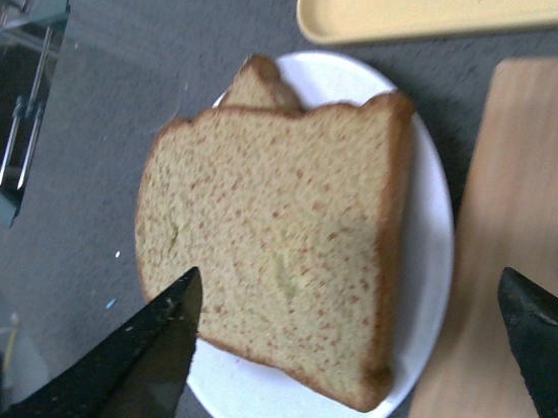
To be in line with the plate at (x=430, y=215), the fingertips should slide 37 millimeters right.
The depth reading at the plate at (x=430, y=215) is 149 millimeters.
